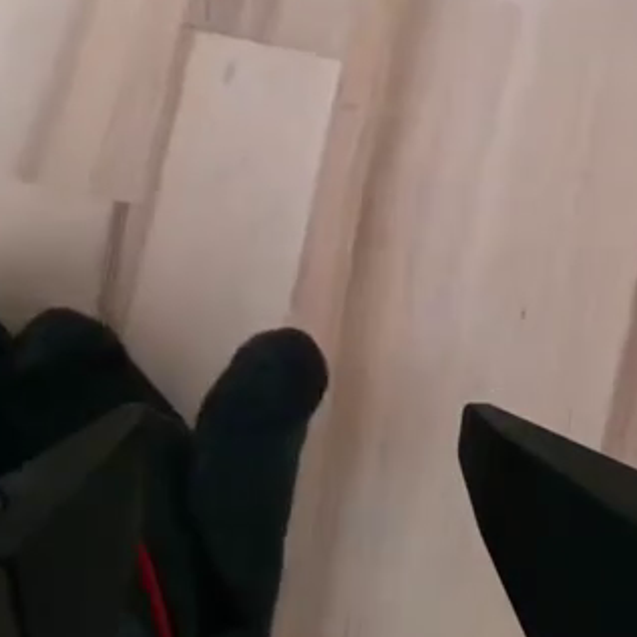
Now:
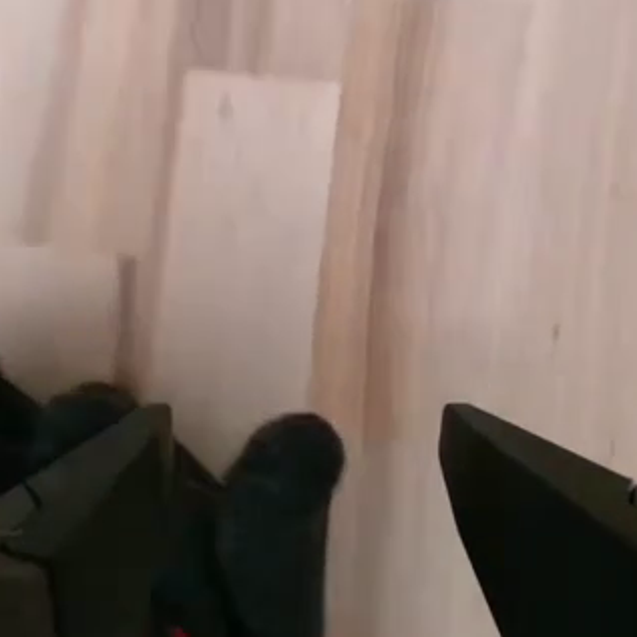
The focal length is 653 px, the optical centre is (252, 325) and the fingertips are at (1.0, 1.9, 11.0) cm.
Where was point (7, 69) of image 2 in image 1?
[21, 13]
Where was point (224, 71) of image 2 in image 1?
[232, 37]
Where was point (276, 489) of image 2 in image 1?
[260, 395]
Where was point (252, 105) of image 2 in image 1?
[256, 72]
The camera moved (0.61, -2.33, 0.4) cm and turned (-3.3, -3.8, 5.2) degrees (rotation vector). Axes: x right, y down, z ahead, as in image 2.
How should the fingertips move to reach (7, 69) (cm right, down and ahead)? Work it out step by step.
Match in image 1: (21, 13)
Lens distortion: small
Without the rotation = (21, 13) rotated by (3.3, 3.8, -5.2) degrees = (34, -6)
Disparity in y = -6 − 69 = -75 px
Pixels from centre = -6 − 325 = -331 px
Depth = (focal length × move down − pixels from centre × move ahead) ÷ disparity = (653 × (-2.33) − (-331) × 0.4) ÷ (-75) = (-1521.49 − (-132.4)) ÷ (-75) = -1389.09 ÷ (-75) = 18.5 cm
Right of the camera = (x − centre x) × depth ÷ focal length = (7 − 252) × 18.5 ÷ 653 = -6.9 cm
Down from the camera = (y − centre y) × depth ÷ focal length = (69 − 325) × 18.5 ÷ 653 = -7.3 cm
Offset = (right, down, depth) − fingertips = (-6.9, -7.3, 18.5) − (1.0, 1.9, 11.0) = (-7.9, -9.2, 7.5) cm
Between the fingers? no
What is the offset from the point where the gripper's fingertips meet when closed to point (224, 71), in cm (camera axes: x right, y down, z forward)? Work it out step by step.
Match in image 1: (232, 37)
Lens distortion: small
Without the rotation = (232, 37) rotated by (3.3, 3.8, -5.2) degrees = (247, -8)
Disparity in y = -8 − 71 = -79 px
Pixels from centre = -8 − 325 = -333 px
Depth = (focal length × move down − pixels from centre × move ahead) ÷ disparity = (653 × (-2.33) − (-333) × 0.4) ÷ (-79) = (-1521.49 − (-133.2)) ÷ (-79) = -1388.29 ÷ (-79) = 17.6 cm
Right of the camera = (x − centre x) × depth ÷ focal length = (224 − 252) × 17.6 ÷ 653 = -0.8 cm
Down from the camera = (y − centre y) × depth ÷ focal length = (71 − 325) × 17.6 ÷ 653 = -6.8 cm
Offset = (right, down, depth) − fingertips = (-0.8, -6.8, 17.6) − (1.0, 1.9, 11.0) = (-1.8, -8.7, 6.6) cm
Between the fingers? no
